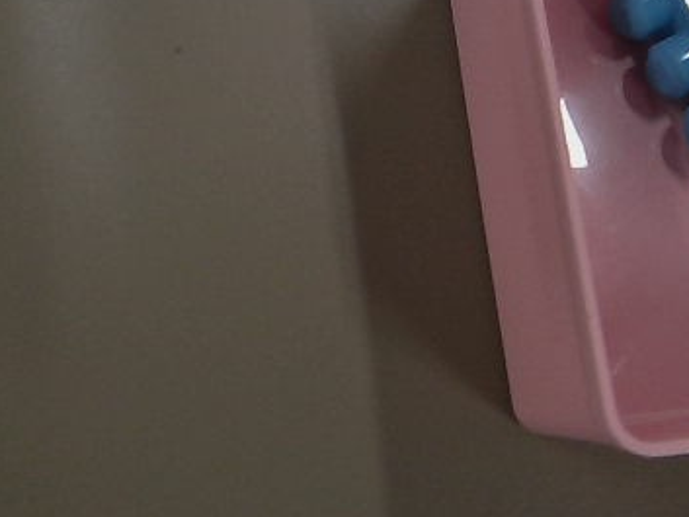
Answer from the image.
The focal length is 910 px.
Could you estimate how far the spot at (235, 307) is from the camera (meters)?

0.358 m

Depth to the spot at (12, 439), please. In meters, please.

0.334 m

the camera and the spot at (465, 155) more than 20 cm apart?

yep

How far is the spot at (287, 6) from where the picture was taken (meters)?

0.390 m

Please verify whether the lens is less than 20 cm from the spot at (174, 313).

nope

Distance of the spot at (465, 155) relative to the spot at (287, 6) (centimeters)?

10.0 cm

